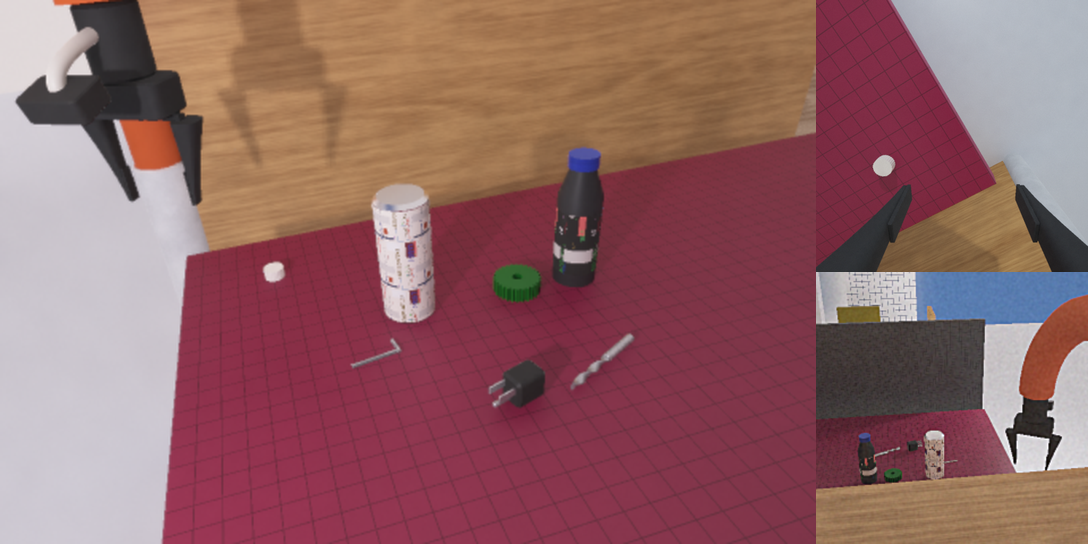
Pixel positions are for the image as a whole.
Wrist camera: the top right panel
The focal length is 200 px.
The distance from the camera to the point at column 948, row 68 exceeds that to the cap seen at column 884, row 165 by 57 cm.
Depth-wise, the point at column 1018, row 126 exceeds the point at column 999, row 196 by 17 cm.
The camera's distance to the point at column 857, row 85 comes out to 23 cm.
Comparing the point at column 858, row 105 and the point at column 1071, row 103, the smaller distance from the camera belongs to the point at column 858, row 105.
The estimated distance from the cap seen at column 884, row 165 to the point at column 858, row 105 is 8 cm.
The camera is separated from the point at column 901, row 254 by 72 cm.
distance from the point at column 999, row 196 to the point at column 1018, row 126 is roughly 33 cm
